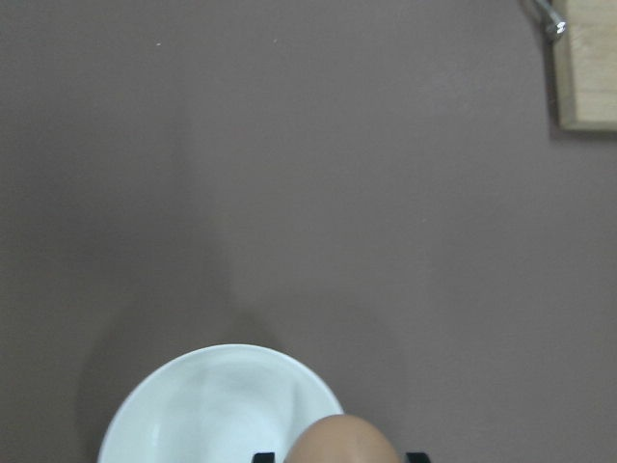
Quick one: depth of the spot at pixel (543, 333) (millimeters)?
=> 291 mm
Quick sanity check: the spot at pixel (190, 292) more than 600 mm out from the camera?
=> no
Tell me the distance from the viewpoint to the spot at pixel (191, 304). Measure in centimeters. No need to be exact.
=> 26 cm
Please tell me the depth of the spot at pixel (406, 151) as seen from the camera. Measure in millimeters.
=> 289 mm
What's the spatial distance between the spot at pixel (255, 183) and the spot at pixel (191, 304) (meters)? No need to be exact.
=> 0.08 m
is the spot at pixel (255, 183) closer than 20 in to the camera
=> yes
